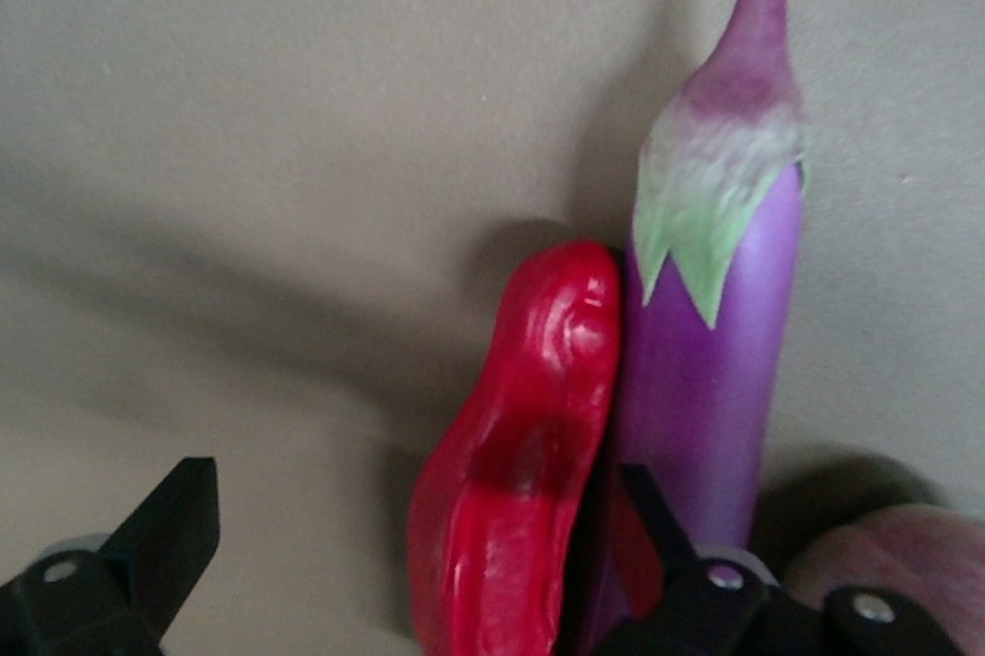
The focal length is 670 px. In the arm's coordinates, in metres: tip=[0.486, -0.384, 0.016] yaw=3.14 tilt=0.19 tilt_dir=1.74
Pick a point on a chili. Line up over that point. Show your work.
Chili: at (522, 484)
Where the gripper would land: (416, 502)
Gap right in the image ≈ 0.025 m
Gap up in the image ≈ 0.011 m
Image right, in the arm's axes = (cos(yaw), sin(yaw)) = (cos(3.14), sin(3.14)) = (-1.000, 0.002)
Image up, in the arm's axes = (-sin(yaw), cos(yaw)) = (-0.002, -1.000)
Move = gap right · image right + gap up · image up = 0.025 · (-1.000, 0.002) + 0.011 · (-0.002, -1.000) = (-0.025, -0.011) m
Target = tip + move = (0.486, -0.384) + (-0.025, -0.011) = (0.461, -0.395) m
Length of the move = √((-0.025)² + (-0.011)²) = 0.027 m
Lined up before the move (within 0.02 m)? 0.027 ≥ 0.02, so no
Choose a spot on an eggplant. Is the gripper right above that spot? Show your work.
Eggplant: at (712, 346)
Where the gripper would land: (416, 502)
Gap right in the image ≈ 0.061 m
Gap up in the image ≈ 0.049 m
Image right, in the arm's axes = (cos(yaw), sin(yaw)) = (cos(3.14), sin(3.14)) = (-1.000, 0.002)
Image up, in the arm's axes = (-sin(yaw), cos(yaw)) = (-0.002, -1.000)
Move = gap right · image right + gap up · image up = 0.061 · (-1.000, 0.002) + 0.049 · (-0.002, -1.000) = (-0.061, -0.049) m
Target = tip + move = (0.486, -0.384) + (-0.061, -0.049) = (0.425, -0.433) m
Length of the move = √((-0.061)² + (-0.049)²) = 0.078 m
Lined up (within 0.02 m)? 0.078 ≥ 0.02, so no
